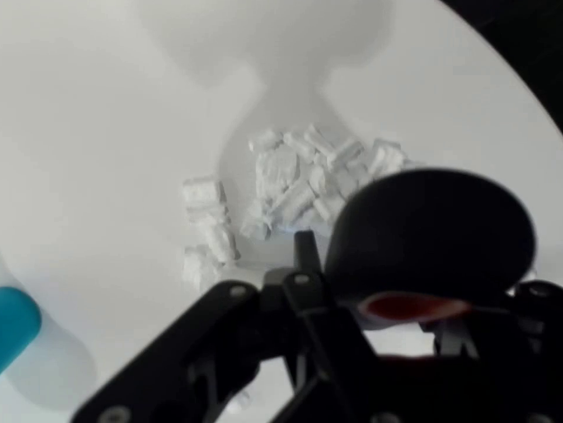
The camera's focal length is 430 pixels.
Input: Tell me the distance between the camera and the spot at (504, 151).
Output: 0.317 m
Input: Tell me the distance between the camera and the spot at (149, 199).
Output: 0.359 m
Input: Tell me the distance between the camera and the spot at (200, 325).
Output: 0.104 m
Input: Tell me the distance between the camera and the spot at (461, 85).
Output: 0.309 m
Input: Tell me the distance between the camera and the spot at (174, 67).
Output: 0.329 m
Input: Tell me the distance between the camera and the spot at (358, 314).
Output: 0.115 m
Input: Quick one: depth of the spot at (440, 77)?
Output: 0.309 m
